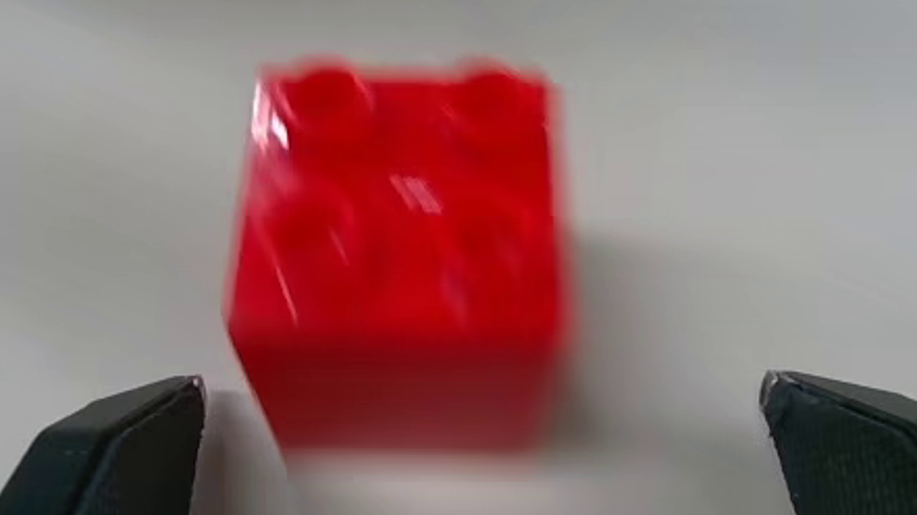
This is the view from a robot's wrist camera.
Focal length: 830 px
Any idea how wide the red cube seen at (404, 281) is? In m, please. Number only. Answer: 0.032
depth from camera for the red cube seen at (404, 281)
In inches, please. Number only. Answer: 3.1
